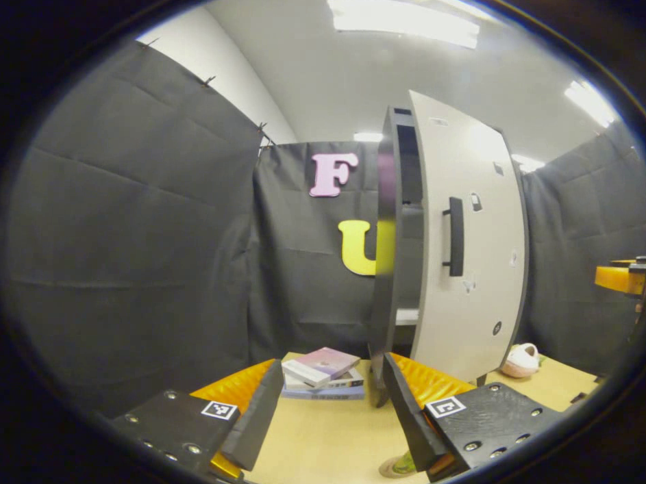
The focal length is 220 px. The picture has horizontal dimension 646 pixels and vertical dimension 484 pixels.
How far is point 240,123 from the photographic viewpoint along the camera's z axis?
3.528 ft

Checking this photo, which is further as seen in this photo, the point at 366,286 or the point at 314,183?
the point at 314,183

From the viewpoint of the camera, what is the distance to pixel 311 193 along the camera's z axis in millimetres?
1257

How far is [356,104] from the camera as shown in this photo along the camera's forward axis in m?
2.208

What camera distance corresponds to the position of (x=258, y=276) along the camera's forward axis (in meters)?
1.103

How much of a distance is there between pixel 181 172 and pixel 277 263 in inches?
27.19

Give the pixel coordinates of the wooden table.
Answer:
(327, 440)

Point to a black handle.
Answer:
[454, 237]

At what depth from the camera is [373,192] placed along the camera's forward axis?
3.949 ft

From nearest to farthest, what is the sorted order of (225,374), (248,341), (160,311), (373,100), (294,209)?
(160,311), (225,374), (248,341), (294,209), (373,100)

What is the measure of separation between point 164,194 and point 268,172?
76.3 cm

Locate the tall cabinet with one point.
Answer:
[385, 268]

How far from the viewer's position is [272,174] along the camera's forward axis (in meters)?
1.299

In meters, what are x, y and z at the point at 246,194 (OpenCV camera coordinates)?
(-0.445, -0.316, 1.173)

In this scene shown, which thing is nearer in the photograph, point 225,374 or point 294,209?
point 225,374

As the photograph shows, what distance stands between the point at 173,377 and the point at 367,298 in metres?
0.972

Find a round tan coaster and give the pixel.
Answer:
(397, 465)

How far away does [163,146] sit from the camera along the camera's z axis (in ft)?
1.929

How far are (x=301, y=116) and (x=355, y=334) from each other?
3047mm

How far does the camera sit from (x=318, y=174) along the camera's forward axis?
1289 mm

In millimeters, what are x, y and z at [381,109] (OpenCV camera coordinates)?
(744, -1958, 2237)
